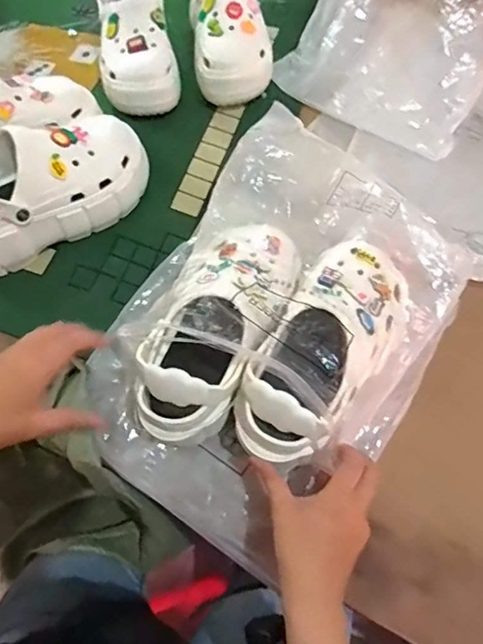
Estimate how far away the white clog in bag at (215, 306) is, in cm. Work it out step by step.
Edge pixels: (267, 224), (156, 439)
Physical span: about 24.7 cm
Span in pixels = sqrt((267 - 156)^2 + (439 - 224)^2) = 242 px
Focal length: about 470 px
Distance = focal length * physical span / span in pixels = 470 * 24.7 / 242 = 48.0 cm
